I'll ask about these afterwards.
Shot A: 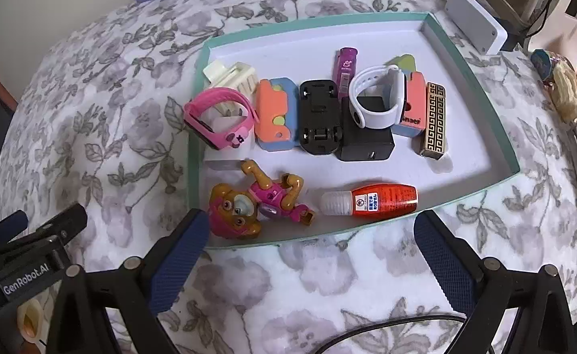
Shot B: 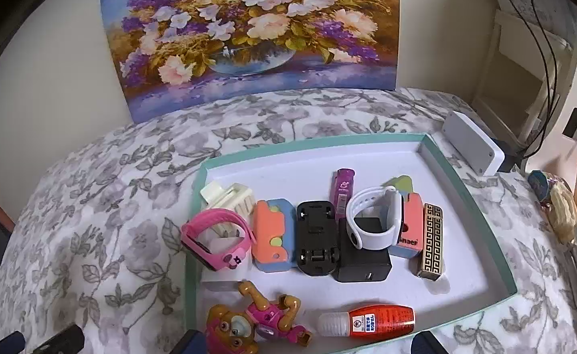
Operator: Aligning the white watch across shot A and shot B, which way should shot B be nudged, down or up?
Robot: Up
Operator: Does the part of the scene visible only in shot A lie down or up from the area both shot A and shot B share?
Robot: Down
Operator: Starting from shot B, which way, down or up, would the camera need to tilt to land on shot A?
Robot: Down
